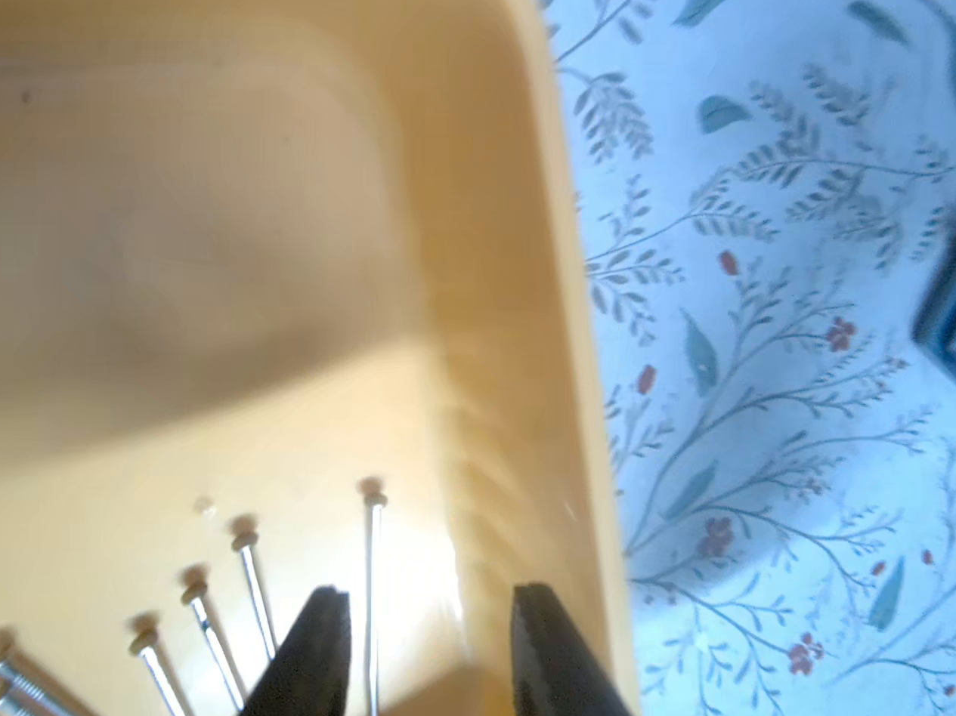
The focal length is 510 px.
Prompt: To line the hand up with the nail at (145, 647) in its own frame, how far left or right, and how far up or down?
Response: Left by 7.3 cm, then down by 4.2 cm.

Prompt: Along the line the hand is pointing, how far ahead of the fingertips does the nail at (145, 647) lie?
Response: 2.0 cm.

